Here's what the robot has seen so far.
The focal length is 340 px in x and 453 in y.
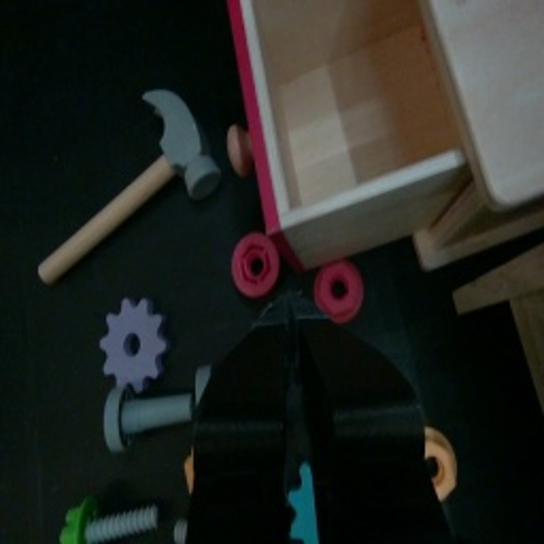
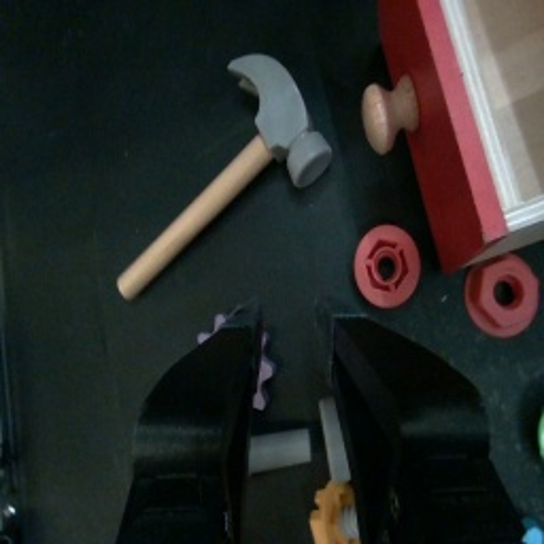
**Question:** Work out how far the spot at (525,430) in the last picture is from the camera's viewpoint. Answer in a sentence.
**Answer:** It's roughly 6.4 in from the lens.

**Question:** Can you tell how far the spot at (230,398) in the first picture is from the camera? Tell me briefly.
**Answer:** Approximately 3.0 in.

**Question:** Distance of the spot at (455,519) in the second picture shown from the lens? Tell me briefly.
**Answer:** About 2.5 in from the camera.

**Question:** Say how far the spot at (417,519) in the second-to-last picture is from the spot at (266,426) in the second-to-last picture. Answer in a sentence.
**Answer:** The distance is about 1.3 in.

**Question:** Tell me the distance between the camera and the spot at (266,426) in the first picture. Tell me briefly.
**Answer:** About 2.8 in.

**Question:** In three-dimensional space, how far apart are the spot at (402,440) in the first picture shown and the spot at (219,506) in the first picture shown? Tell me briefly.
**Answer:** Somewhere around 1.5 in.

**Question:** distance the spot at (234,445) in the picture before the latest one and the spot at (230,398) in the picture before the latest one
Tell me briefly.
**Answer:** Around 0.3 in, point to point.

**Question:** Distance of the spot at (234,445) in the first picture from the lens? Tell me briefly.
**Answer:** Around 2.8 in.

